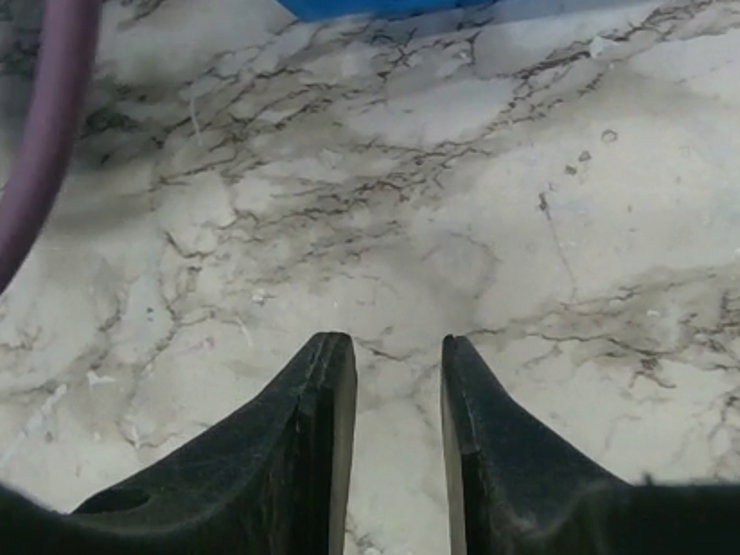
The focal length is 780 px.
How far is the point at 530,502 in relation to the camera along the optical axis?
0.072 metres

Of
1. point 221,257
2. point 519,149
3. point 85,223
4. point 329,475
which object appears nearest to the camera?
point 329,475

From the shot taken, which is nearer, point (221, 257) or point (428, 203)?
point (428, 203)

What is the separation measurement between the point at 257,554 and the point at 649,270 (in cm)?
23.7

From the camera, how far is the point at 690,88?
280 millimetres

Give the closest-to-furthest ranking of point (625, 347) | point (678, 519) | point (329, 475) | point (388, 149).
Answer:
point (678, 519) → point (329, 475) → point (625, 347) → point (388, 149)

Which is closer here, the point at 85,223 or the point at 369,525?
the point at 369,525

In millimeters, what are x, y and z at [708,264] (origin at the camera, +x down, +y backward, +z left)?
(-4, -270, -121)

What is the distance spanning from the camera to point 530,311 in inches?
11.68

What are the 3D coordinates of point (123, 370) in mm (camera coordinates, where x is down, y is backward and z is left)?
(44, -381, 117)

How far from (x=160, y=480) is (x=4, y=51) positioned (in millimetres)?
436

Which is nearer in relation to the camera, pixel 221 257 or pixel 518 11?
pixel 518 11

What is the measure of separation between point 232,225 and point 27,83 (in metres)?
0.167

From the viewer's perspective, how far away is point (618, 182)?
288mm

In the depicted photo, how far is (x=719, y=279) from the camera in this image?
26.7 centimetres

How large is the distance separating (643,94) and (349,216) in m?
0.130

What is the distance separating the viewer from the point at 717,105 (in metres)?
0.275

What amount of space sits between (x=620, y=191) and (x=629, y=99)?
36 millimetres

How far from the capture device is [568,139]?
0.298 meters

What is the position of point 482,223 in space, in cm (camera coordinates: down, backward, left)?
(-2.2, -31.0, -4.5)

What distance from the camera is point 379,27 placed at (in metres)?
0.343

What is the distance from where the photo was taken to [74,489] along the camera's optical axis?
1.262 feet

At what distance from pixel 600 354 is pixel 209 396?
175mm
